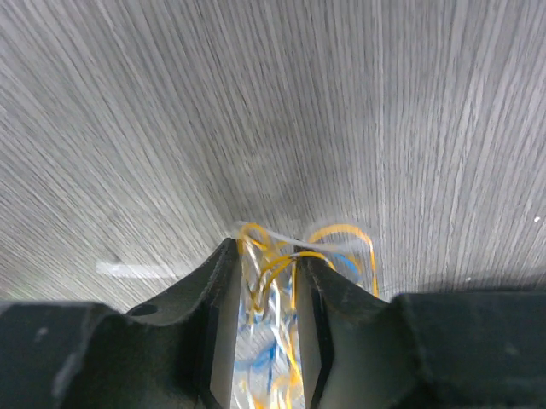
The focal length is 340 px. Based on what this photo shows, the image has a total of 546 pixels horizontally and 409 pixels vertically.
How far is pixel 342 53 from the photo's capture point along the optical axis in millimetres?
108

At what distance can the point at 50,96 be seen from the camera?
0.352 ft

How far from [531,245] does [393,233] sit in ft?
0.304

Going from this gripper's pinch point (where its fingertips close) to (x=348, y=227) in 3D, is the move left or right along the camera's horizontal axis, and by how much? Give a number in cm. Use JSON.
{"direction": "right", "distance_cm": 4.0}

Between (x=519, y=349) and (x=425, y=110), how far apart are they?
11.1 centimetres

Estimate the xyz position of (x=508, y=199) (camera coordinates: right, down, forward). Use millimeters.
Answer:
(117, -3, 165)

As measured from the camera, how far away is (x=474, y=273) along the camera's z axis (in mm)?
209

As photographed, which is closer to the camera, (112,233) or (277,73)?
(277,73)

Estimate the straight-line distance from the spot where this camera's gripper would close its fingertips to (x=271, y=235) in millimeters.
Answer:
15

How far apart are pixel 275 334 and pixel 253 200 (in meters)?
0.119

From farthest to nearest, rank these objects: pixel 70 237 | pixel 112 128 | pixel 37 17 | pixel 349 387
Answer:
pixel 70 237 > pixel 112 128 > pixel 37 17 > pixel 349 387

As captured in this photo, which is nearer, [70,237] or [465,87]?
[465,87]

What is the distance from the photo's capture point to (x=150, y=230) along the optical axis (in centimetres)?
15.3

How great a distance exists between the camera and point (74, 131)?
0.116m

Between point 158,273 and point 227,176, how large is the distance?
0.073 metres

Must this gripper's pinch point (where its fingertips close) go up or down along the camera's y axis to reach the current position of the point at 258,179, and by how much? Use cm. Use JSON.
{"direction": "up", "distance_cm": 2.9}

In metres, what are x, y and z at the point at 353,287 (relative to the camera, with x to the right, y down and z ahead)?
(0.022, 0.022, 0.091)

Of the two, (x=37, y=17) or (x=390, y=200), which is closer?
(x=37, y=17)

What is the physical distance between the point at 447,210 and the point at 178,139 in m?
0.131

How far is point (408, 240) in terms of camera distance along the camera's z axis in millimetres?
179

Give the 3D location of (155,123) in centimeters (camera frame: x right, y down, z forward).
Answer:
(-4.2, -2.9, 11.8)

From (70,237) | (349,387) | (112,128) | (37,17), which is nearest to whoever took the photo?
(349,387)

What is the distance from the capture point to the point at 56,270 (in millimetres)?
165

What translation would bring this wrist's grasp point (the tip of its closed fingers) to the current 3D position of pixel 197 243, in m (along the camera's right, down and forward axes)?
(-0.034, 0.000, 0.013)

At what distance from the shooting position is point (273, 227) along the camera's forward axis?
0.160 m

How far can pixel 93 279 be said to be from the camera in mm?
173

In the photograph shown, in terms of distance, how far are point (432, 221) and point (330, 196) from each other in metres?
0.060
